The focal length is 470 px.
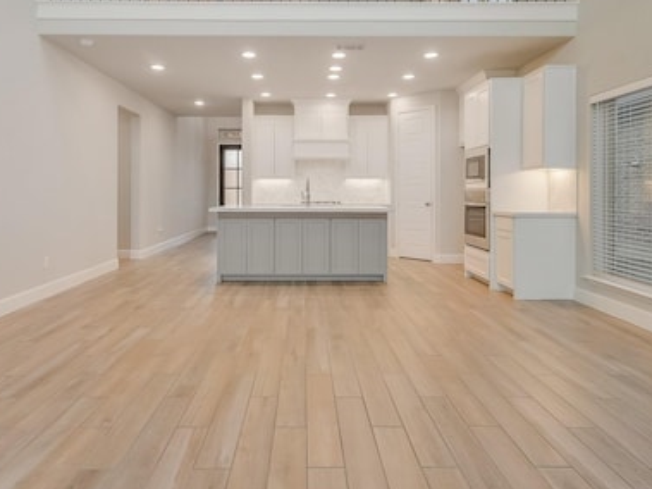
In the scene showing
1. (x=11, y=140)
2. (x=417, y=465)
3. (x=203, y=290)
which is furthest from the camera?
(x=203, y=290)

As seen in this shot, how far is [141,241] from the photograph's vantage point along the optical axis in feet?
25.2

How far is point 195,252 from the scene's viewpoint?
336 inches

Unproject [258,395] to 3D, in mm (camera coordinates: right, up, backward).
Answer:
(-359, -776, -2558)

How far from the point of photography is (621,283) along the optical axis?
168 inches

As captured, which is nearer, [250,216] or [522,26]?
[522,26]

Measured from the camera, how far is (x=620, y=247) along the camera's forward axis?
4.34m

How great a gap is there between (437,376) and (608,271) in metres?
2.58

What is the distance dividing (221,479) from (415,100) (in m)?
6.88

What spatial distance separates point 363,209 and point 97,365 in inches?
139

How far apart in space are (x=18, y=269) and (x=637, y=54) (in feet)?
18.6

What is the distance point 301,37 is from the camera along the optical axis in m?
4.62

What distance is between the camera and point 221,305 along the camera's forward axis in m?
4.55

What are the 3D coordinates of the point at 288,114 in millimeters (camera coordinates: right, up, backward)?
(-696, 2355, -8310)

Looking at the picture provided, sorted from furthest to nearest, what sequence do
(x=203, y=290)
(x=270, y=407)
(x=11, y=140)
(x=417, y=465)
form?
(x=203, y=290)
(x=11, y=140)
(x=270, y=407)
(x=417, y=465)

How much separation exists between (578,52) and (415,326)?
10.5 feet

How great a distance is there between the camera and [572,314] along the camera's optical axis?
173 inches

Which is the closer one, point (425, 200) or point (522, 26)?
point (522, 26)

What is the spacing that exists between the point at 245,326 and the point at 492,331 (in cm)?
194

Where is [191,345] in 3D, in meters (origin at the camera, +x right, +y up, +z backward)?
(-0.94, -0.69, -3.35)

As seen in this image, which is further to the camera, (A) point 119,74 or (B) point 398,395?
(A) point 119,74

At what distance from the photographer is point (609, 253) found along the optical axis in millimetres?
4478

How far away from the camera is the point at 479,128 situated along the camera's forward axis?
5642mm
